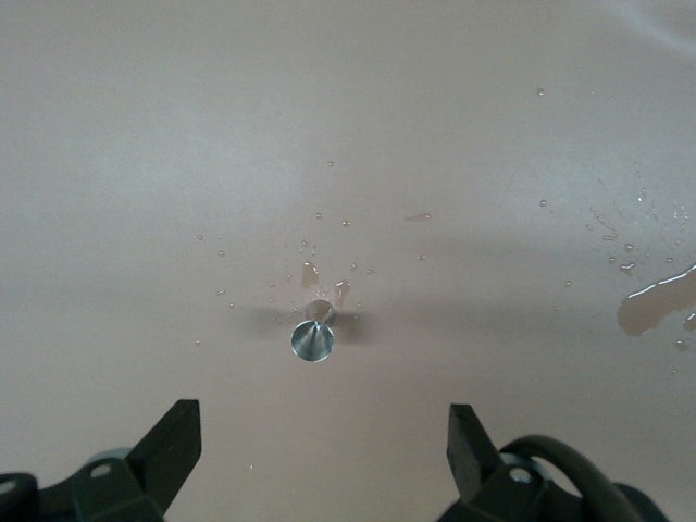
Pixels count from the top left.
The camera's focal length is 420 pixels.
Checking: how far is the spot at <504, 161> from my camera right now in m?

0.55

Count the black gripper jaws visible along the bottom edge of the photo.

Two

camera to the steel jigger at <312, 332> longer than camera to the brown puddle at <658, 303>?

Nope.

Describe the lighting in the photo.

Dim and soft, with a faint glare on the surface

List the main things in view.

Shiny metal object, liquid droplets, puddle, pale surface, black gripper parts

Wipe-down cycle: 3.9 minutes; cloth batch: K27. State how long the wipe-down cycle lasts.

The wipe-down cycle lasts 3.9 minutes.

